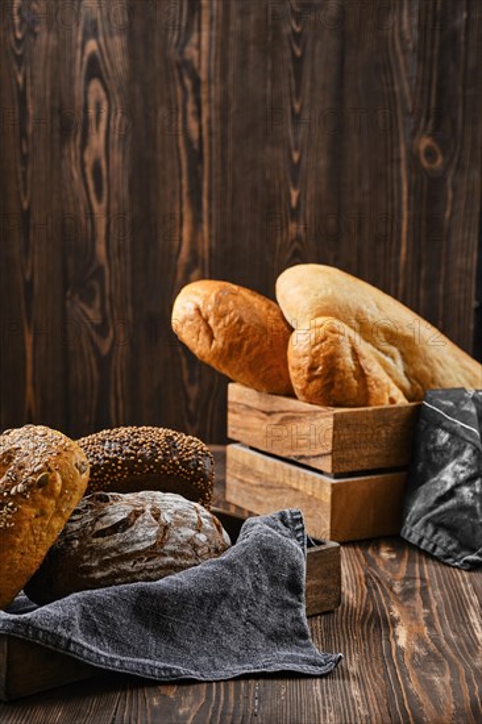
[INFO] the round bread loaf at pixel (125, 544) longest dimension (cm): 19
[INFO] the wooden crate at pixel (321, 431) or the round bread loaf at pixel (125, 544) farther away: wooden crate
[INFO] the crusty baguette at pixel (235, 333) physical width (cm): 11
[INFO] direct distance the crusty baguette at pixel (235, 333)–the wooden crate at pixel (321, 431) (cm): 17
